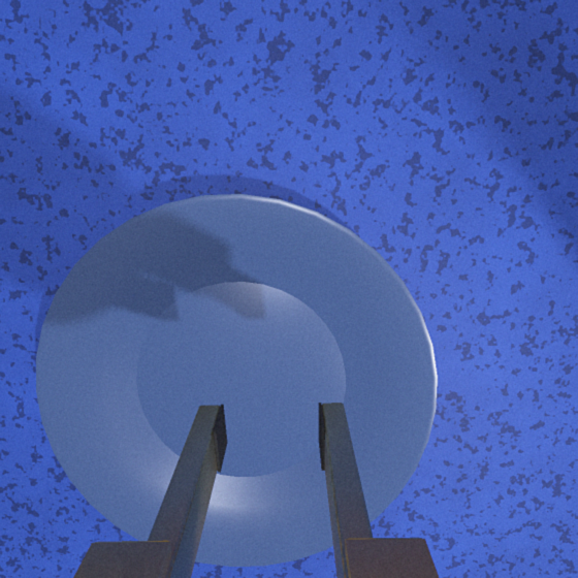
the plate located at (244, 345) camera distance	21 cm
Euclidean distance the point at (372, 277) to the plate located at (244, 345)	9 cm
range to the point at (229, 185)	20 cm
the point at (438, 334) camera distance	21 cm
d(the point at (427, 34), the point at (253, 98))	10 cm
